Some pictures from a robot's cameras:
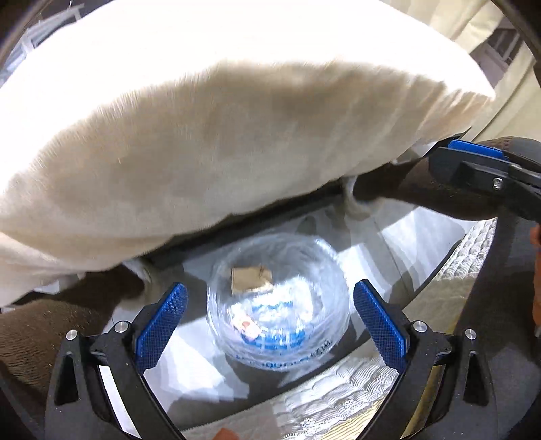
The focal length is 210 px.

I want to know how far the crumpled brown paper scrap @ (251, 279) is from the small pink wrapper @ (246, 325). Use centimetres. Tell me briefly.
Approximately 8.8 cm.
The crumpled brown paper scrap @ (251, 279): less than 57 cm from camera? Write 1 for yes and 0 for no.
1
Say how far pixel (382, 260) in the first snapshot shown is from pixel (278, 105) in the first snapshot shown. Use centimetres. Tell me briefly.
49.3 cm or so.
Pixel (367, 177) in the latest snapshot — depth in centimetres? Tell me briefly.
Somewhere near 40.8 cm.
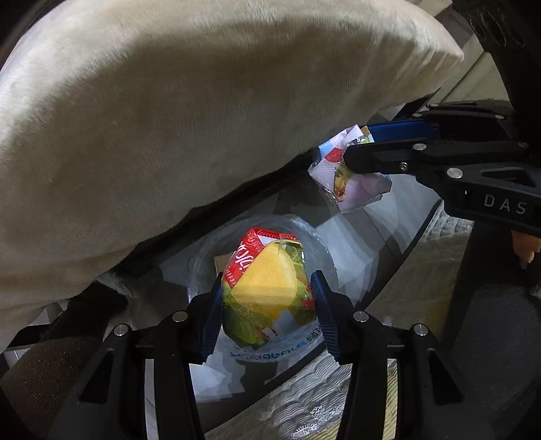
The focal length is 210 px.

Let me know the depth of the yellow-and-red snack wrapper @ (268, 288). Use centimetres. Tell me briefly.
The camera is 9.7 cm from the yellow-and-red snack wrapper @ (268, 288).
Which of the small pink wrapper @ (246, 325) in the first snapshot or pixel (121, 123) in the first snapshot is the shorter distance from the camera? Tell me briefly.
Should be pixel (121, 123) in the first snapshot.
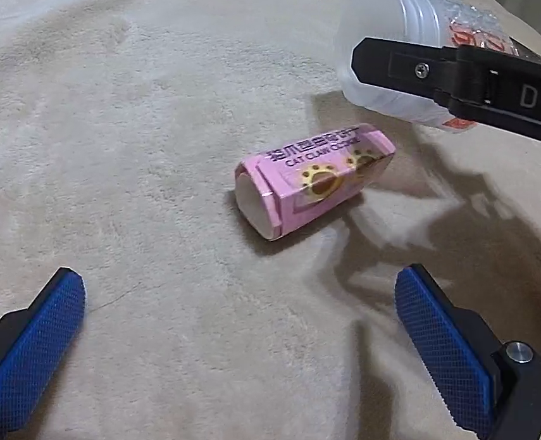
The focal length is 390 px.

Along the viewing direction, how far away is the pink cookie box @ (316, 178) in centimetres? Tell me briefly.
14.4 cm.
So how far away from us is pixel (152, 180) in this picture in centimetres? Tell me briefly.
The camera is 14.9 cm from pixel (152, 180).
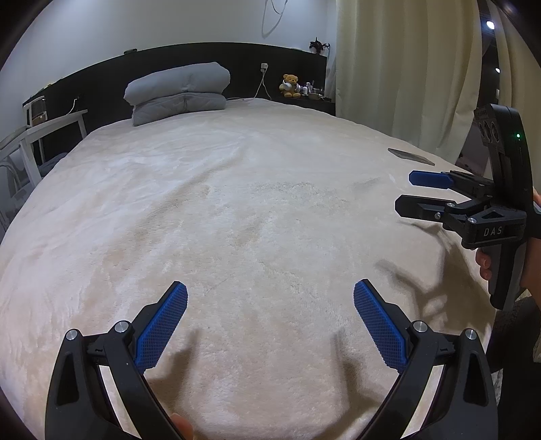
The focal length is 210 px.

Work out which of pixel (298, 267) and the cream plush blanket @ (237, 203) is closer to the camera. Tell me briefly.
It looks like pixel (298, 267) is nearer.
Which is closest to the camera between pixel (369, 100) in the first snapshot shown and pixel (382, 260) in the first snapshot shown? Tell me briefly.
Pixel (369, 100) in the first snapshot shown is the nearer one.
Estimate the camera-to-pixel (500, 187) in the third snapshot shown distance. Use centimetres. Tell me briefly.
22.1 cm.
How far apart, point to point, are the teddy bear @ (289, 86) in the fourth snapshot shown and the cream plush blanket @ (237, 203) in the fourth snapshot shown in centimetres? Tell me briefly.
I get 189.9 cm.
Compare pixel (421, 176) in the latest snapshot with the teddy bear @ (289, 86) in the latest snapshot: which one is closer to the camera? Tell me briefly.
Going with pixel (421, 176) in the latest snapshot.
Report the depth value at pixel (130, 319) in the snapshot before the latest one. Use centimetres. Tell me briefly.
Looks like 11.6 cm.
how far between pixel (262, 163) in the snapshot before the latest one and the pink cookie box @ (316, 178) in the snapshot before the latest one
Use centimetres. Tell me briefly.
Roughly 2.1 cm.
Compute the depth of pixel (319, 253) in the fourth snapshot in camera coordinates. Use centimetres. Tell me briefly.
Close to 20.1 cm.
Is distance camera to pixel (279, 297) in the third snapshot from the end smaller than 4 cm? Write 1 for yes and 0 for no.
0
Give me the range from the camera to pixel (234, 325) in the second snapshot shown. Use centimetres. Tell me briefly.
Roughly 8.8 cm from the viewpoint.
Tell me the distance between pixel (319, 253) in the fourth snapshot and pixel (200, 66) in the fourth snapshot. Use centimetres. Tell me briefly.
Around 141.2 cm, point to point.
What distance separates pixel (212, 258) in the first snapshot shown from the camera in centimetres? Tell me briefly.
43.3 cm, roughly.
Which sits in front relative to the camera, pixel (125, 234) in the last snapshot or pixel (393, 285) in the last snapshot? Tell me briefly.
Closer: pixel (393, 285) in the last snapshot
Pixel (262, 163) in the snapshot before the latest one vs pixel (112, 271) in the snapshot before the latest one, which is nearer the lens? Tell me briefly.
Pretty sure it's pixel (112, 271) in the snapshot before the latest one.
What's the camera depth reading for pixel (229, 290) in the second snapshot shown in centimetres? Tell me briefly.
The depth is 9.6 cm.
